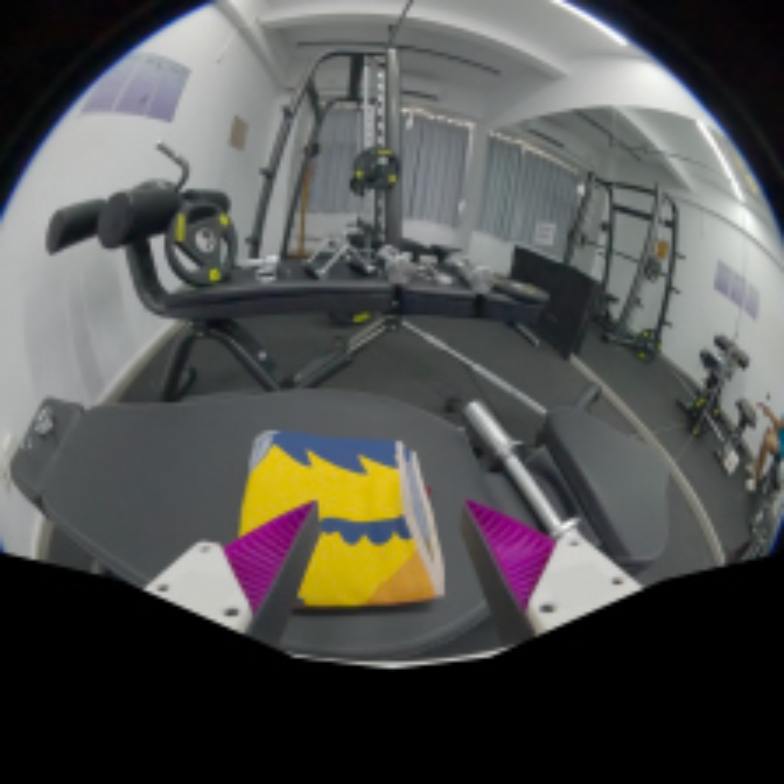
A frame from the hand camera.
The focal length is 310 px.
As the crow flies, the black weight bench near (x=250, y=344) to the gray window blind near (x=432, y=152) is 441.2 centimetres.
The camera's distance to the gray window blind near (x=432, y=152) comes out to 350.2 centimetres.
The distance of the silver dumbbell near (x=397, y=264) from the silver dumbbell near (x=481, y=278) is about 24.5 centimetres.
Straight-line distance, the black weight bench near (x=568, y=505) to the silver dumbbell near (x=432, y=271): 75.7 centimetres.
